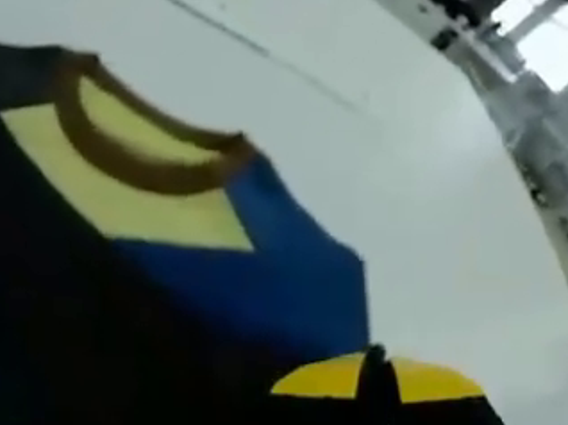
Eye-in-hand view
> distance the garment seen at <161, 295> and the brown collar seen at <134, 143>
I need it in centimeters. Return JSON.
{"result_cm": 8.8}
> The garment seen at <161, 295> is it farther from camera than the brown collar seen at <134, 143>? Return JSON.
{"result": false}
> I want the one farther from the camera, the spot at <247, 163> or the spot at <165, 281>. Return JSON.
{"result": "spot at <247, 163>"}
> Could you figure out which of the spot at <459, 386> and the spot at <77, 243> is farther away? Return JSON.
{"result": "spot at <77, 243>"}
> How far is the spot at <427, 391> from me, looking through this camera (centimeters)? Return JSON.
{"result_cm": 8.3}
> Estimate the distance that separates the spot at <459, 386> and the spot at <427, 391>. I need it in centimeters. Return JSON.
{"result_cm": 0.9}
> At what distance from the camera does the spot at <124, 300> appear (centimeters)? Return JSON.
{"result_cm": 15.6}
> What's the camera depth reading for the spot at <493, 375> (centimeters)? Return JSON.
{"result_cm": 26.7}
